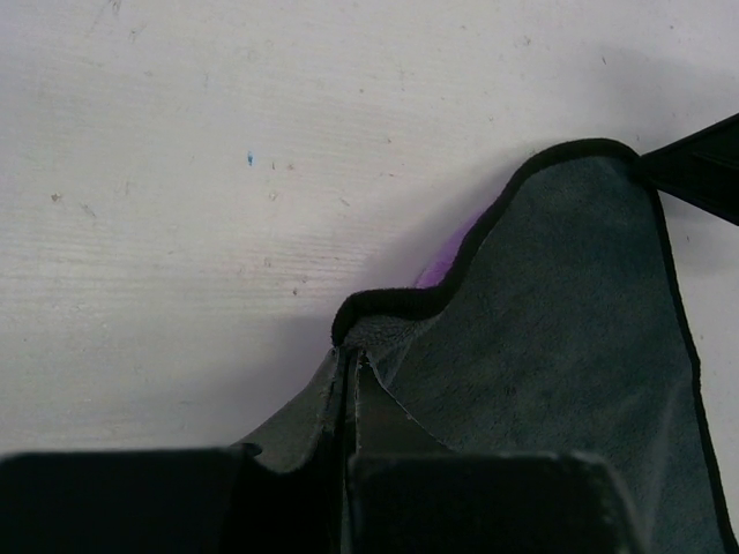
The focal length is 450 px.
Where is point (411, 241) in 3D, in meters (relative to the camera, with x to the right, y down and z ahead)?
(0.017, -0.020, 0.227)

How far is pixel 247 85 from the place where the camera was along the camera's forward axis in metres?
0.205

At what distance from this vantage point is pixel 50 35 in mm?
179

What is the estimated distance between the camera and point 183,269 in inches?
7.46

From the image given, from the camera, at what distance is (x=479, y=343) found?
0.238m

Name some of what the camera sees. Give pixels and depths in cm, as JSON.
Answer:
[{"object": "dark towel", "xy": [554, 347], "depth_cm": 25.3}]

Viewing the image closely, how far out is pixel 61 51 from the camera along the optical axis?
18.0 centimetres

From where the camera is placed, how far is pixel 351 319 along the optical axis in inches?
6.04

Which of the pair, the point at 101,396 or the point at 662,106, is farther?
the point at 662,106

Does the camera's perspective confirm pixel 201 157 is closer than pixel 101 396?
No

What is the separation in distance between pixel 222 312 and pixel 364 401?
0.116m

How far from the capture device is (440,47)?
242 millimetres

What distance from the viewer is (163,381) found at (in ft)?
0.602

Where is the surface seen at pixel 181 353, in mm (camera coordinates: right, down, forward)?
(-81, 30, 187)

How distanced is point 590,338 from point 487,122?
138 millimetres

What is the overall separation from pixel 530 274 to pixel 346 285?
0.107m

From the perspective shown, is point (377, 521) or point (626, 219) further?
point (626, 219)

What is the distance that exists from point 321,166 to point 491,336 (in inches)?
4.88
